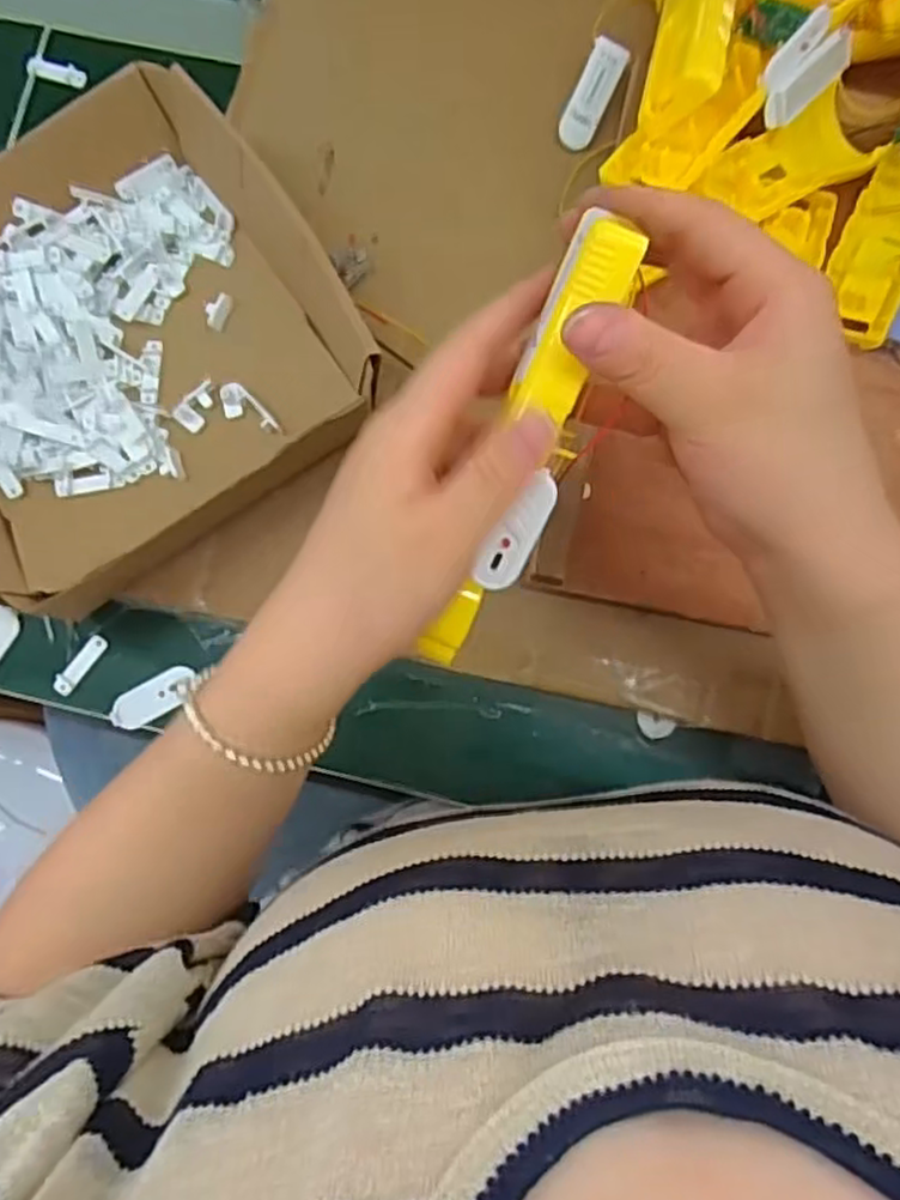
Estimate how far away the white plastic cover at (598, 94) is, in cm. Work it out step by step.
Opposite edges: (615, 42), (566, 150)
Real size ≈ 6.7 cm
Size in pixels = √((615 - 566)² + (150 - 42)²) = 119 px
Focal length ≈ 820 px
Distance = focal length · real size / size in pixels = 820 · 6.7 / 119 = 46.2 cm
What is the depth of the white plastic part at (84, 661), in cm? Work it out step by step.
Opposite edges: (102, 637), (56, 693)
Real size ≈ 4.0 cm
Size in pixels = √((102 - 56)² + (693 - 637)²) = 72 px
Distance = focal length · real size / size in pixels = 820 · 4.0 / 72 = 45.6 cm
